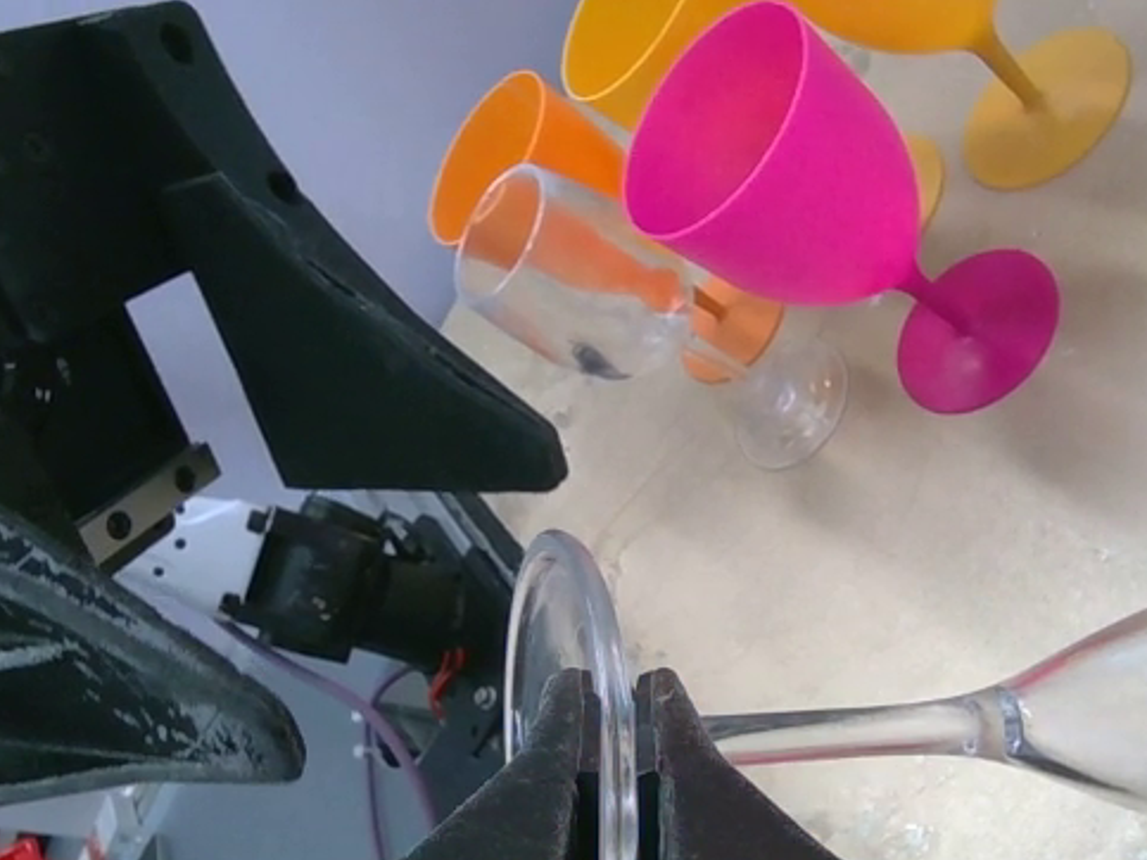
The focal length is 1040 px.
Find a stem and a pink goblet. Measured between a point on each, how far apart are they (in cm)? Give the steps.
Stem: pixel (993, 53), depth: about 40.8 cm
Pink goblet: pixel (770, 191), depth: about 31.5 cm
Offset in the image plane: about 13.6 cm
Depth offset = 40.8 - 31.5 = 9.3 cm
Total distance = sqrt(offset in the image plane^2 + depth offset^2) = sqrt(13.6^2 + 9.3^2) = 16.5 cm
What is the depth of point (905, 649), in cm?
42.0
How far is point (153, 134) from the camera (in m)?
0.199
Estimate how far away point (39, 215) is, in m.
0.190
